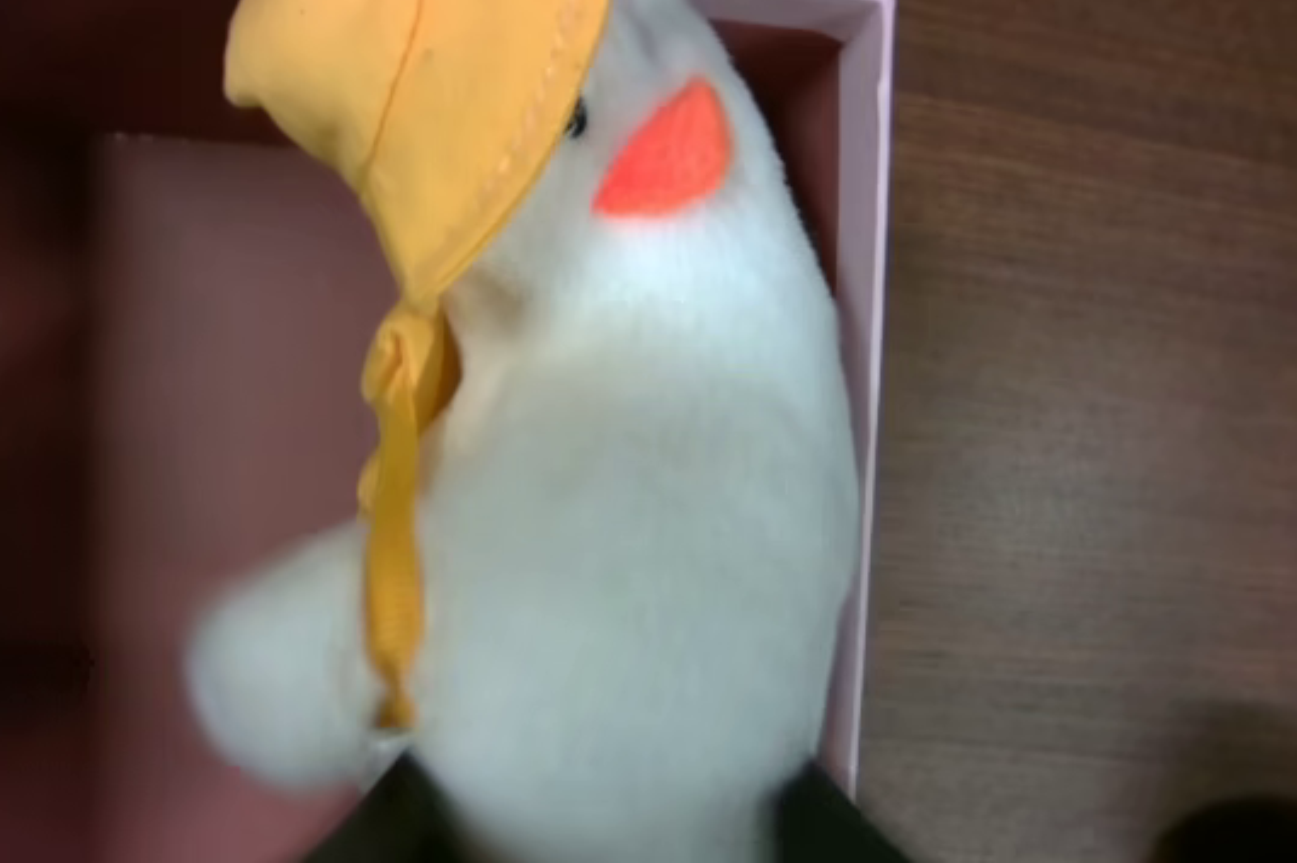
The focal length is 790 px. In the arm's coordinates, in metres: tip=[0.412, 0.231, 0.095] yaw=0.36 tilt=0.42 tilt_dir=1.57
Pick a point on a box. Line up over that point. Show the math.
Box: pixel (124, 284)
Spot straight below the gripper: (618, 712)
Error right in the image ≈ -0.101 m
Error up in the image ≈ 0.064 m
Image right, in the arm's axes = (cos(yaw), sin(yaw)) = (cos(0.36), sin(0.36)) = (0.936, 0.352)
Image up, in the arm's axes = (-sin(yaw), cos(yaw)) = (-0.352, 0.936)
Move = error right × image right + error up × image up = -0.101 × (0.936, 0.352) + 0.064 × (-0.352, 0.936) = (-0.117, 0.024) m
Goal = tip + move = (0.412, 0.231) + (-0.117, 0.024) = (0.295, 0.255) m
Length of the move = √((-0.117)² + 0.024²) = 0.119 m
Lined up already (within 0.02 m)? 0.119 ≥ 0.02, so no
